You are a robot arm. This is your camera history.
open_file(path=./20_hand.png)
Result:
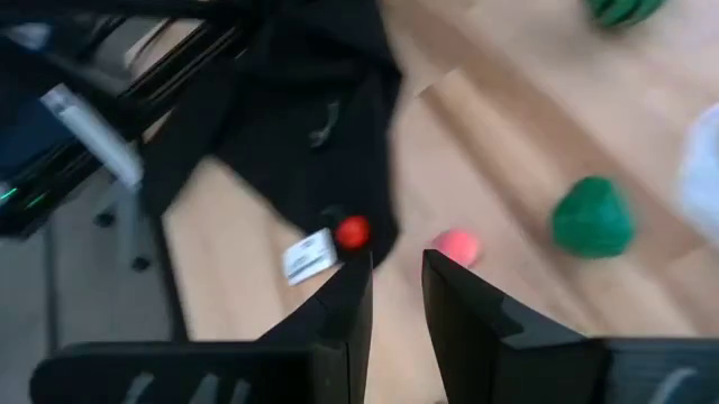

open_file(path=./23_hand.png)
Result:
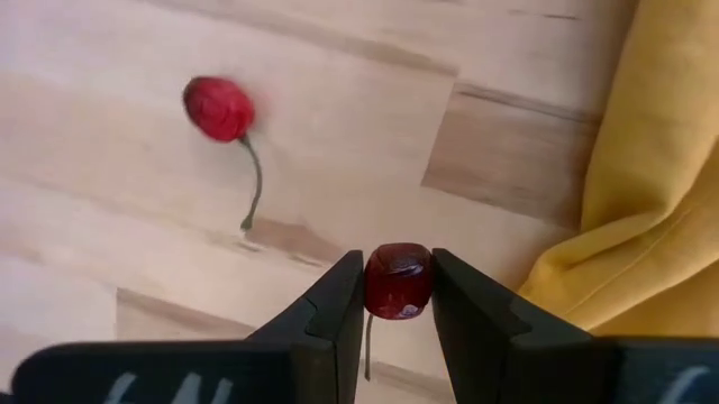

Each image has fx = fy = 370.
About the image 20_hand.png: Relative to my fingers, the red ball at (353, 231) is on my left.
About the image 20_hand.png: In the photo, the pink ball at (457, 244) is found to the right of the gripper.
